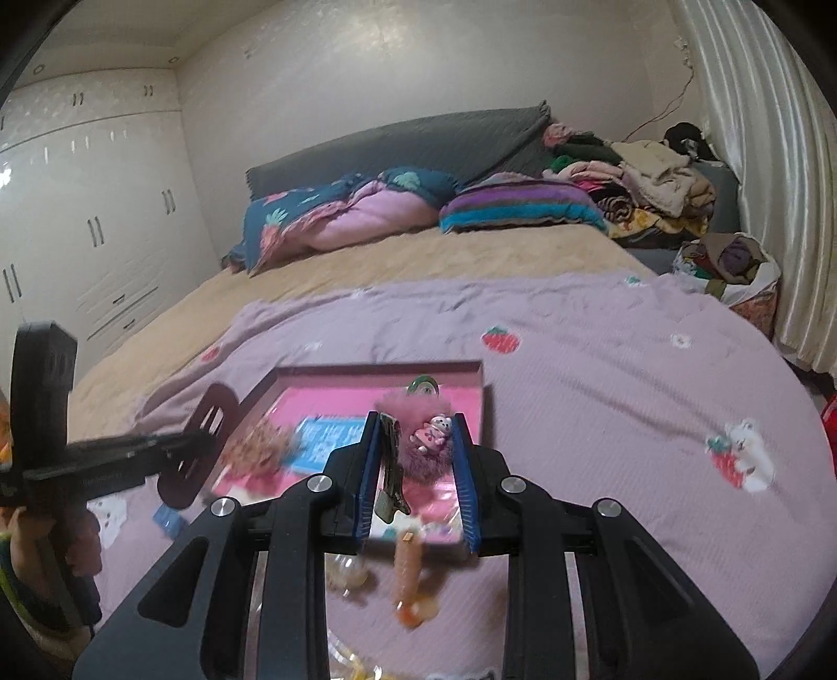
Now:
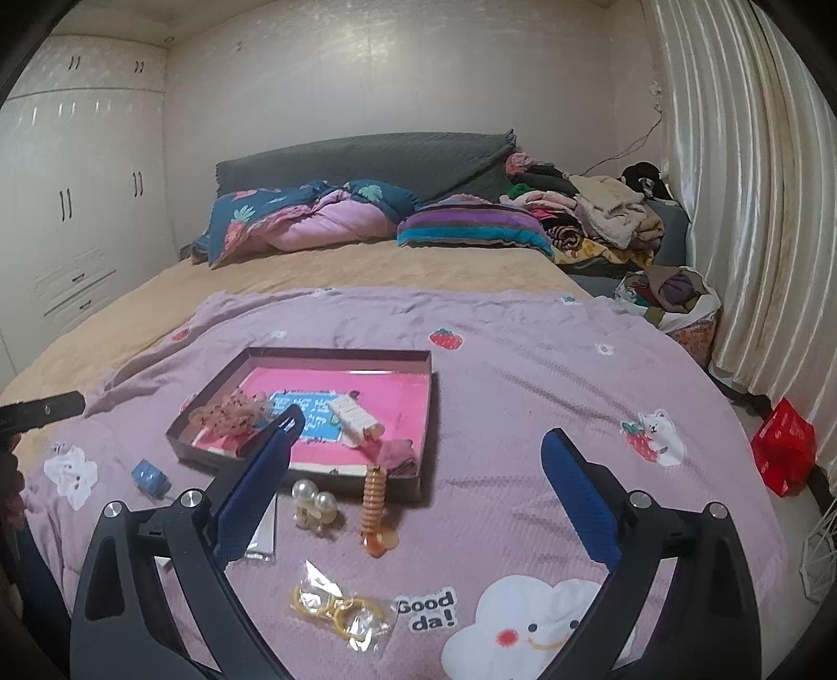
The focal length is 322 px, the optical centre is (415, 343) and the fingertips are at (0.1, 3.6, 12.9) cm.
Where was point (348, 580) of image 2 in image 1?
[376, 653]
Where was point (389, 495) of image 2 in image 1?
[429, 557]
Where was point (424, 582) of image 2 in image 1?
[464, 660]
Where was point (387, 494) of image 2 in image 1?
[426, 558]
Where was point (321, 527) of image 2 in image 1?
[349, 591]
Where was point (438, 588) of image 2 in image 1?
[479, 667]
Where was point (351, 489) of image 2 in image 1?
[384, 549]
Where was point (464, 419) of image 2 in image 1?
[525, 444]
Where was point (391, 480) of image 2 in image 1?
[429, 544]
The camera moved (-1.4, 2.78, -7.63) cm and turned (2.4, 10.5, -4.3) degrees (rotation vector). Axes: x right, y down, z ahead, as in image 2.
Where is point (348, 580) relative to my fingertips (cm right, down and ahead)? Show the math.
Same point in image 1: (376, 653)
Lens distortion: too large to triangulate
Depth by eye ≈ 20.3 cm
Right of the camera ≈ -5.5 cm
Down from the camera ≈ 19.1 cm
Offset = (right, down, depth) − fingertips = (-5.5, 19.1, 20.3) − (0.1, 3.6, 12.9) = (-5.6, 15.5, 7.4) cm
Between the fingers? no
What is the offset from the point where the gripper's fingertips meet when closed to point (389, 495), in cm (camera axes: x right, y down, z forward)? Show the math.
Same point in image 1: (429, 557)
Lens distortion: too large to triangulate
Depth by eye ≈ 26.9 cm
Right of the camera ≈ -2.4 cm
Down from the camera ≈ 13.8 cm
Offset = (right, down, depth) − fingertips = (-2.4, 13.8, 26.9) − (0.1, 3.6, 12.9) = (-2.5, 10.2, 14.0) cm
Between the fingers? no
